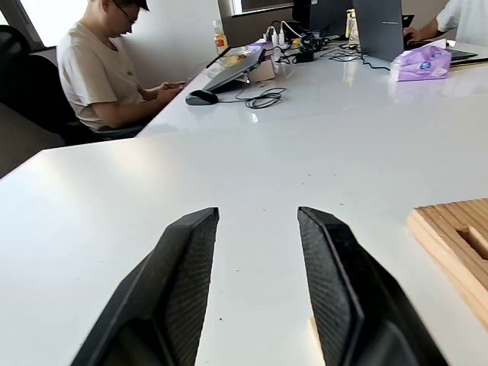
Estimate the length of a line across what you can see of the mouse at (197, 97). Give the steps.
Physical span ≈ 10.7 cm
Edge pixels: (186, 97), (217, 97)
Span in the image = 217 − 186 = 31 px
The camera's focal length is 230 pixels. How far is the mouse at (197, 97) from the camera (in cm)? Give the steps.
Distance from the camera = focal length × physical span ÷ span in the image = 230 × 10.7 ÷ 31 = 79.4 cm
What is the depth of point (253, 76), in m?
0.847
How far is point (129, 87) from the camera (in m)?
1.033
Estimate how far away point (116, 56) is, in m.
0.982
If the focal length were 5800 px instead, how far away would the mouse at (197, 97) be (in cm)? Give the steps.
Distance from the camera = focal length × physical span ÷ span in the image = 5800 × 10.7 ÷ 31 = 2001.9 cm
